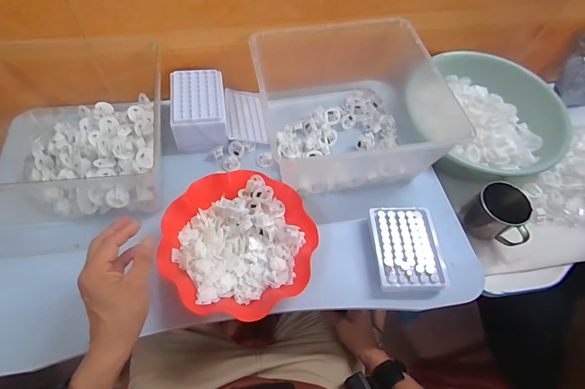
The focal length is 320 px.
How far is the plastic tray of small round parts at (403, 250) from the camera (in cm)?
51.2
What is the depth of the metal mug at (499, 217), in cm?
58.3
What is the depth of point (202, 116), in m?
0.571
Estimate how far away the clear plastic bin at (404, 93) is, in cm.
57.7
